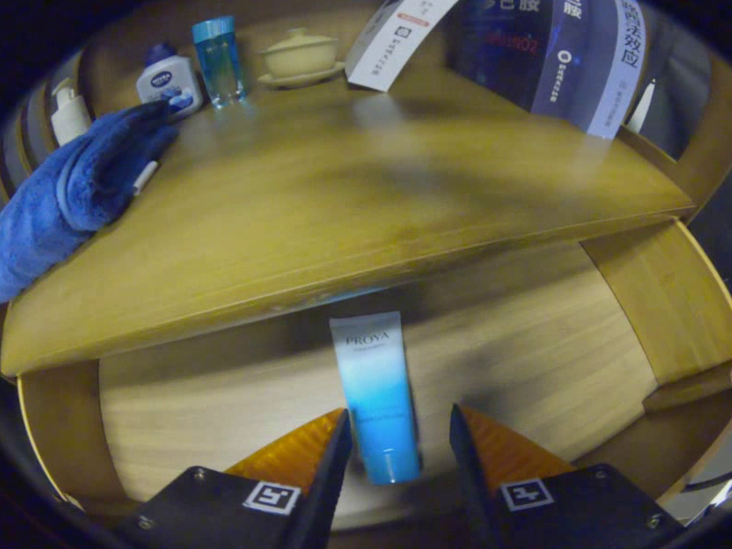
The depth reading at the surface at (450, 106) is 7.2 inches.
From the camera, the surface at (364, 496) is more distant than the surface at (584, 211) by 1.2 inches.
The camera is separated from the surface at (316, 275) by 3.8 inches.
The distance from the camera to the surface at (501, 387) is 6.7 inches.
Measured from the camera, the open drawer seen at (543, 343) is 7.2 inches away.
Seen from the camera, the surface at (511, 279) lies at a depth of 8.4 inches.
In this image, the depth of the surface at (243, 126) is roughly 7.6 inches.
